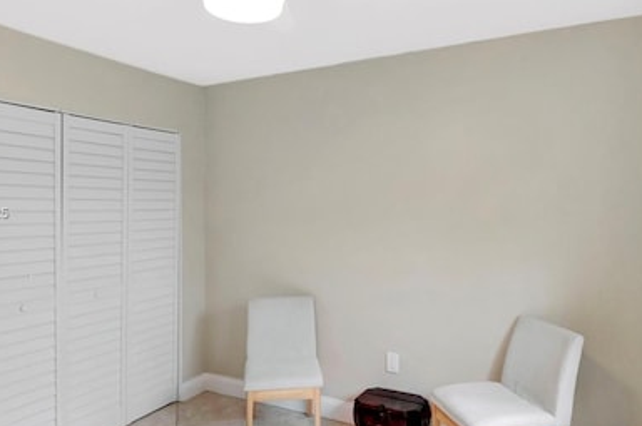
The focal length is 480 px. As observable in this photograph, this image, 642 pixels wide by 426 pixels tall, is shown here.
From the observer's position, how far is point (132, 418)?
313cm

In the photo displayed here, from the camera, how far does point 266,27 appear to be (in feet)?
7.95

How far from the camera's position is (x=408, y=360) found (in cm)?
290

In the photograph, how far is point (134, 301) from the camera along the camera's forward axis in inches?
124

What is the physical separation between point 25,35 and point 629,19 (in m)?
3.03

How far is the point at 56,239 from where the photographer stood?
2.67 m

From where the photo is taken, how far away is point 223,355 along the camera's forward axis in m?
3.61

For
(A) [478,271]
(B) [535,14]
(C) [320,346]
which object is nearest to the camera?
(B) [535,14]

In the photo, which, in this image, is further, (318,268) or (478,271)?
(318,268)

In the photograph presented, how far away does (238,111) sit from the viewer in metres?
3.52

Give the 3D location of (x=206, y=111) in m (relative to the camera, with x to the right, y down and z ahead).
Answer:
(-0.87, -0.77, 3.67)

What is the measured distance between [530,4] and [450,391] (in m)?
1.87

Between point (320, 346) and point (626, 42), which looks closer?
point (626, 42)

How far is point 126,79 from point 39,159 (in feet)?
2.59

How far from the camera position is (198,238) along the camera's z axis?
3.64m

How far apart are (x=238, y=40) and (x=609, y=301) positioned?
2357 millimetres

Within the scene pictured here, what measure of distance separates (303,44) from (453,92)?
90 centimetres

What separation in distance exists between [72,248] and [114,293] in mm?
413

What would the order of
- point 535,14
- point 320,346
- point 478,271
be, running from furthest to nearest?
point 320,346
point 478,271
point 535,14

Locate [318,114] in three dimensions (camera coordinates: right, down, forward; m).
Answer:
(-0.01, -0.65, 3.19)

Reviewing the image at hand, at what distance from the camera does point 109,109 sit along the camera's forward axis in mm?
2966

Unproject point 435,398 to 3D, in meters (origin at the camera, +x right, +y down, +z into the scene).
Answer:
(0.58, 0.93, 2.39)
